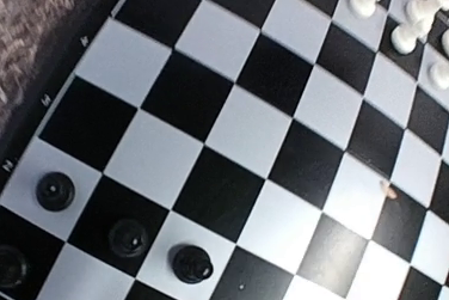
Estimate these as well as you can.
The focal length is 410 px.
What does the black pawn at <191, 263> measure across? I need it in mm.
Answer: 15 millimetres
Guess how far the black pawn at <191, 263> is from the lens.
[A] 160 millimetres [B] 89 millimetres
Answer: [A] 160 millimetres
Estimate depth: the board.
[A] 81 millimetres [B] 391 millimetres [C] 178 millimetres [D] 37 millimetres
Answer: [C] 178 millimetres
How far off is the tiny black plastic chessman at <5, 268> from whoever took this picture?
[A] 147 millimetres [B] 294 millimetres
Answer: [A] 147 millimetres
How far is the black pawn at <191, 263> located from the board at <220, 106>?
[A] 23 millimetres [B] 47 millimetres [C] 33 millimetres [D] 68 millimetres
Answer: [D] 68 millimetres
